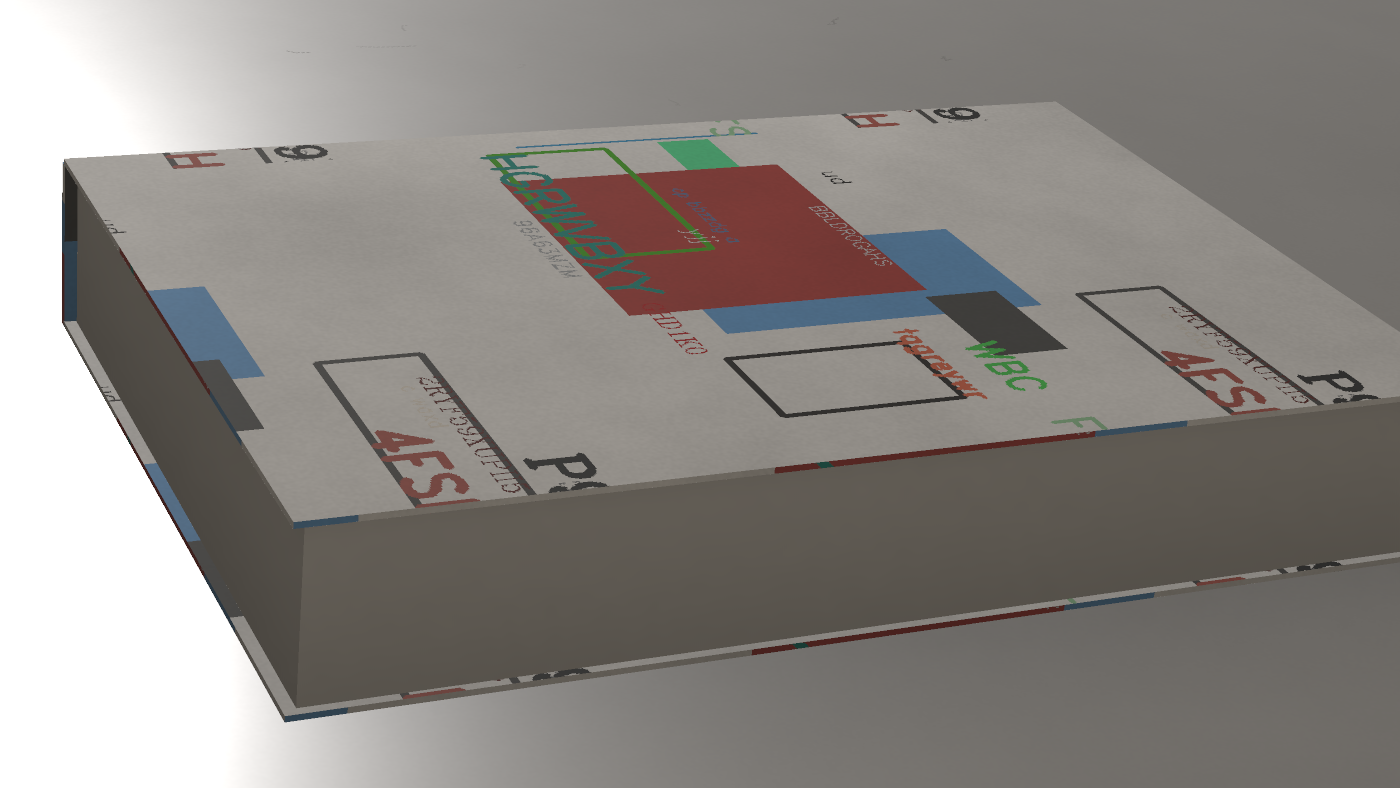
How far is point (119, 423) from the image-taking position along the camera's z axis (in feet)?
1.47

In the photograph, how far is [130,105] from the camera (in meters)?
0.58

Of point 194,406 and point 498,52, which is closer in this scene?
point 194,406

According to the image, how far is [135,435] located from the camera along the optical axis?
1.459 ft

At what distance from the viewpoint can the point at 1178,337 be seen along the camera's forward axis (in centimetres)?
44.8

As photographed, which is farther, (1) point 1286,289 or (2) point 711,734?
(1) point 1286,289

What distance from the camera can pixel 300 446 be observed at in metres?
0.38

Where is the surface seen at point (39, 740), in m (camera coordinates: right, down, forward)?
(-0.085, 0.045, 0.366)

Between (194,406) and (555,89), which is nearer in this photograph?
(194,406)

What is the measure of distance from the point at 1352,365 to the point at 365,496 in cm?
16.4

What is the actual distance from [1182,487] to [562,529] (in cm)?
10.1

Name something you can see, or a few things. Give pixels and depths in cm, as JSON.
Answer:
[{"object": "book", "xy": [711, 390], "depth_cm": 41.2}]

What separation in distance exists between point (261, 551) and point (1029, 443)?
0.11 m

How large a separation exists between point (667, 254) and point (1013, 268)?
58mm

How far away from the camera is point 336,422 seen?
15.37 inches

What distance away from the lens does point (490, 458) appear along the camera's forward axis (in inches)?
15.17

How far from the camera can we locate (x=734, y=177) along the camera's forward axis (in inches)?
19.38

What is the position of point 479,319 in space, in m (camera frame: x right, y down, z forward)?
(-0.033, -0.011, 0.427)
